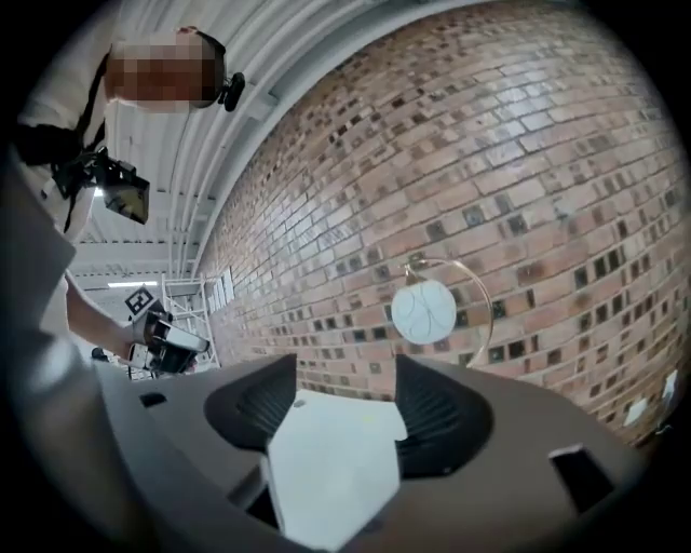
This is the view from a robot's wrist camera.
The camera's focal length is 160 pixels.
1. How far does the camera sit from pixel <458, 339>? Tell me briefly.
Roughly 371 millimetres from the viewpoint.
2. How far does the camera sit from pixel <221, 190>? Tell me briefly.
Roughly 1487 millimetres from the viewpoint.
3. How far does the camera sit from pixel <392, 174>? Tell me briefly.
Roughly 455 millimetres from the viewpoint.
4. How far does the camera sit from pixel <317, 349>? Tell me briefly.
Roughly 667 millimetres from the viewpoint.
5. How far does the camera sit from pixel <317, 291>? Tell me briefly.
Roughly 651 millimetres from the viewpoint.
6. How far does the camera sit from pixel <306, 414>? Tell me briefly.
Roughly 471 millimetres from the viewpoint.
